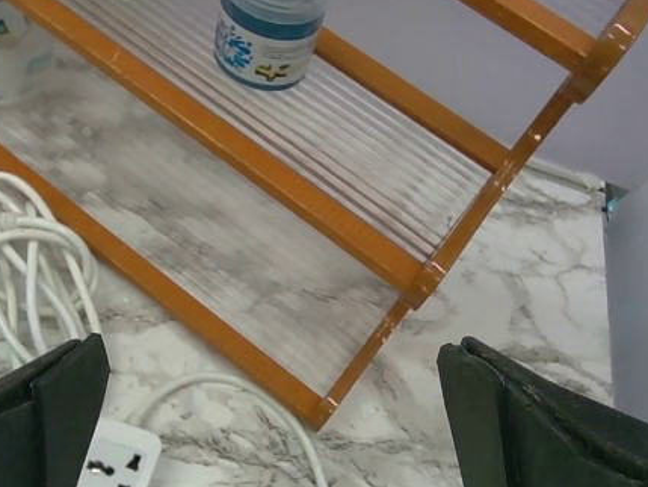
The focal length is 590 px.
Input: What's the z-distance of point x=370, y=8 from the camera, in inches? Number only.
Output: 21.2
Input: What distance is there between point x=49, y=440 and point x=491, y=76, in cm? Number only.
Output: 52.5
